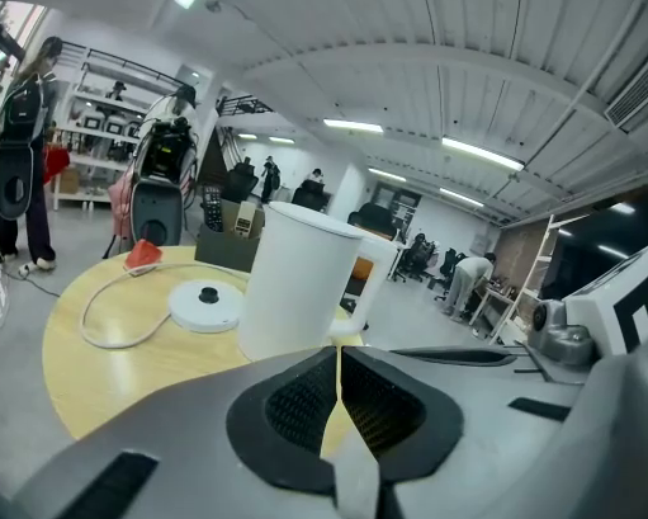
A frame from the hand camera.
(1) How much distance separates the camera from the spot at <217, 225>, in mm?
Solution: 477 millimeters.
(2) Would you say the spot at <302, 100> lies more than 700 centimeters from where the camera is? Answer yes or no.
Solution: No.
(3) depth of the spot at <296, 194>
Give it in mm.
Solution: 2534 millimeters.
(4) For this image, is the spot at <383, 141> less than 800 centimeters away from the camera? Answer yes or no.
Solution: Yes.
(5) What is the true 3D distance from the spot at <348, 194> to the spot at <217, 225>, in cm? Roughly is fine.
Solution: 479 centimeters.
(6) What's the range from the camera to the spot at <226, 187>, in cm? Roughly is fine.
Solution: 252 centimeters.
